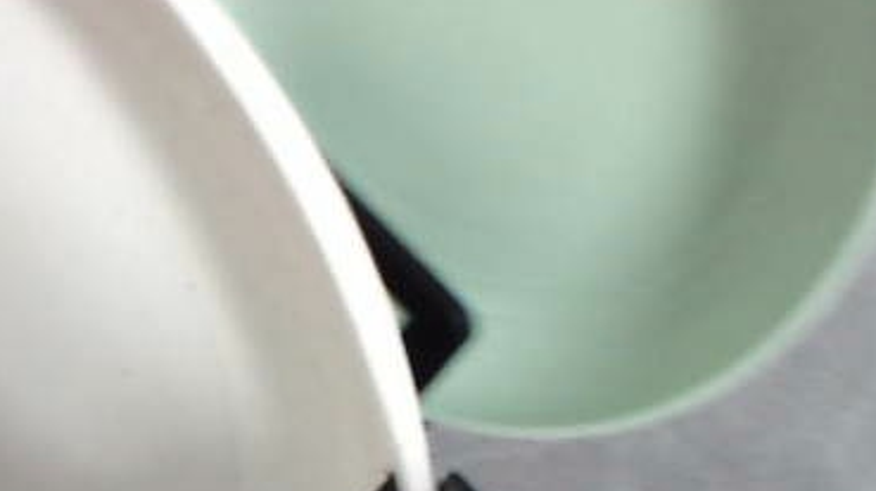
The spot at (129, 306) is 150 mm above the table.
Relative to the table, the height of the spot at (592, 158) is 91 mm.
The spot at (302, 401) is 156 mm above the table.
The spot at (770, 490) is 0 mm above the table.
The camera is 283 mm above the table.
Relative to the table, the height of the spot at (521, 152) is 78 mm.
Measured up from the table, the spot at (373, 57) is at 70 mm.
